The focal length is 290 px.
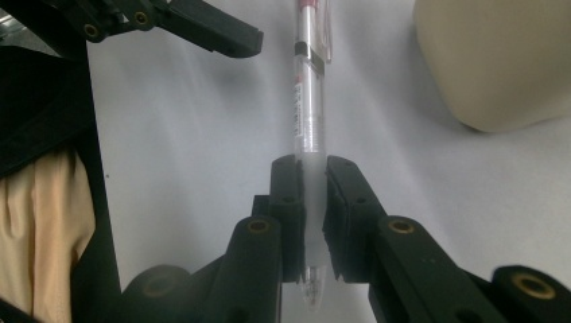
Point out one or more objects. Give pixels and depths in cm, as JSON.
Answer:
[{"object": "pen", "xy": [310, 121], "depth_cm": 8.6}]

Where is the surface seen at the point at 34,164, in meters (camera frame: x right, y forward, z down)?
(-0.209, 0.243, 0.003)

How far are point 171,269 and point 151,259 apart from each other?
10.8 centimetres

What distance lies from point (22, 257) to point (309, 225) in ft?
0.793

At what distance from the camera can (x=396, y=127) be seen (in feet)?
0.479

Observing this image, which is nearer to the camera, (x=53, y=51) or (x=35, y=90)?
(x=35, y=90)

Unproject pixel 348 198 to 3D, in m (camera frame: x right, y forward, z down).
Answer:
(0.016, 0.075, 0.010)

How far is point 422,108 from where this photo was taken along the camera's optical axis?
5.74 inches

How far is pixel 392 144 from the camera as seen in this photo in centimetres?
14.4

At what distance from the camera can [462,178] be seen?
0.136m

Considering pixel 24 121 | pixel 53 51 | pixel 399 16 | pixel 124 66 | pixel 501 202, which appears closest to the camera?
pixel 501 202

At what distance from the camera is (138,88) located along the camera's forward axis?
0.177m

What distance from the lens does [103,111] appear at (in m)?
0.178

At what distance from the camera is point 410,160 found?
141 mm

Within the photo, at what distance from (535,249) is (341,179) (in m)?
0.105

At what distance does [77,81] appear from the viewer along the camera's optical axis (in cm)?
30.6

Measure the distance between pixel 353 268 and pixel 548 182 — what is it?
0.115 metres

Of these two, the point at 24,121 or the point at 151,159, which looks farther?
the point at 24,121
